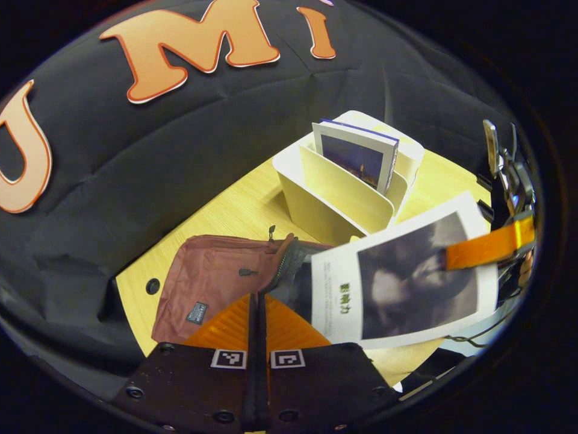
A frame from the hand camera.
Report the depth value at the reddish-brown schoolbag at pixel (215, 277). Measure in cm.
32.9cm, roughly.
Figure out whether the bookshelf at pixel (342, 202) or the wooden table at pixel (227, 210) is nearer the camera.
It looks like the bookshelf is nearer.
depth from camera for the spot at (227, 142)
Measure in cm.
Approximately 44.3cm.
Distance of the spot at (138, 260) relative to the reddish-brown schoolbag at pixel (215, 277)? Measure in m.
Best guess: 0.340m.
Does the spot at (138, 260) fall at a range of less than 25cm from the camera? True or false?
false
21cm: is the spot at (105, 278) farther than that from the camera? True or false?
true
